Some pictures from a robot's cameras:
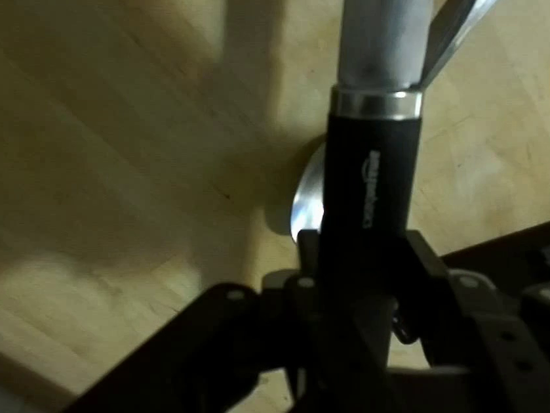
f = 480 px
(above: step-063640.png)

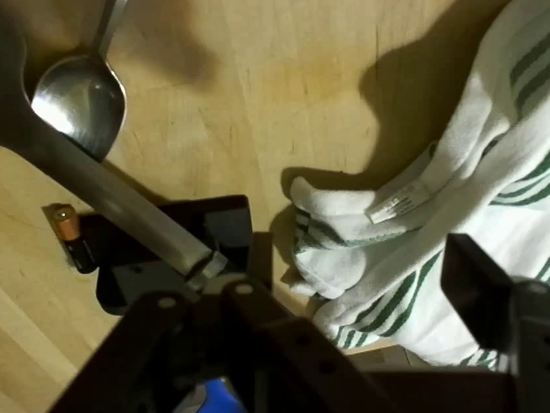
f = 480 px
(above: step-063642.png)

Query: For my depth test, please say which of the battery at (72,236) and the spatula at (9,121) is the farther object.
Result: the battery
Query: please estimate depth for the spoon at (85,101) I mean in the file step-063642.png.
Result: approx. 0.22 m
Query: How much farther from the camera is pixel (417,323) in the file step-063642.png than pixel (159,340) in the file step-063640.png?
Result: 0.24 m
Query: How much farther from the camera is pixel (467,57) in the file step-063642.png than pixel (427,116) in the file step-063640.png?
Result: 0.04 m
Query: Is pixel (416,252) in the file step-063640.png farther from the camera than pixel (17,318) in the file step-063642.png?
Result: no
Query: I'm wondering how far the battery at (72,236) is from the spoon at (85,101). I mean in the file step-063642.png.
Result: approx. 0.09 m
